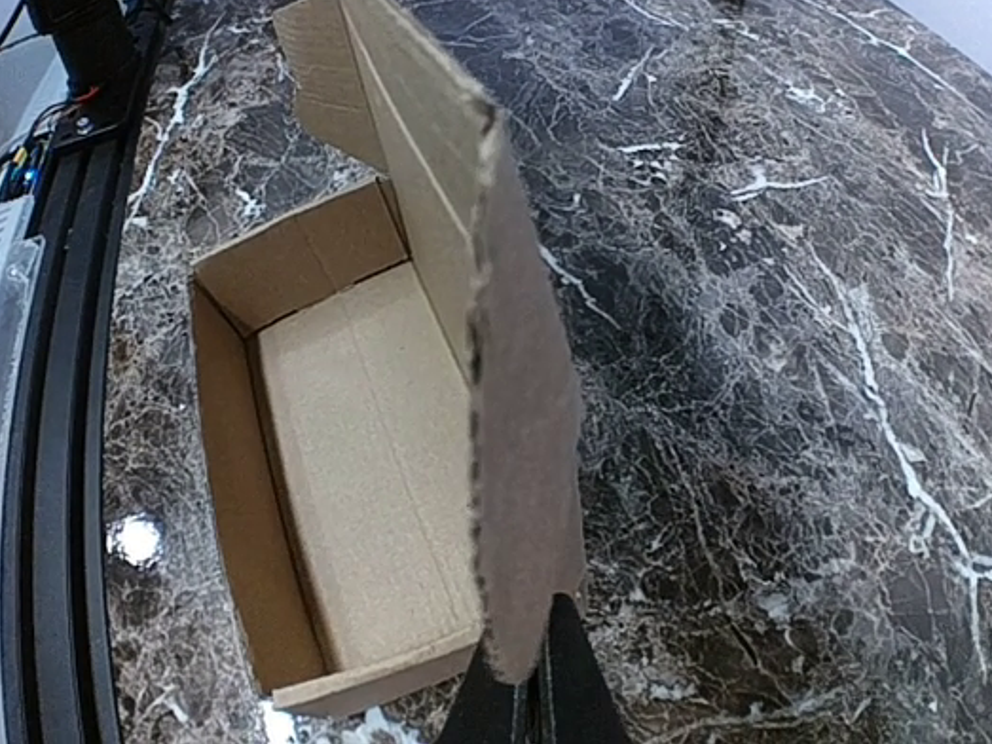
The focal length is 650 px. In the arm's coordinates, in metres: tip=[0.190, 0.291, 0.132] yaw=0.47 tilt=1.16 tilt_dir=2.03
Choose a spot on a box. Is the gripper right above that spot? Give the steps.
Box: at (387, 376)
Spot straight below the gripper: (529, 697)
Error right in the image ≈ -0.059 m
Error up in the image ≈ 0.125 m
Image right, in the arm's axes = (cos(yaw), sin(yaw)) = (cos(0.47), sin(0.47)) = (0.892, 0.453)
Image up, in the arm's axes = (-sin(yaw), cos(yaw)) = (-0.453, 0.892)
Move = error right × image right + error up × image up = -0.059 × (0.892, 0.453) + 0.125 × (-0.453, 0.892) = (-0.109, 0.085) m
Goal = tip + move = (0.190, 0.291) + (-0.109, 0.085) = (0.081, 0.376) m
Length of the move = √((-0.109)² + 0.085²) = 0.138 m
Lined up (within 0.02 m)? 0.138 ≥ 0.02, so no
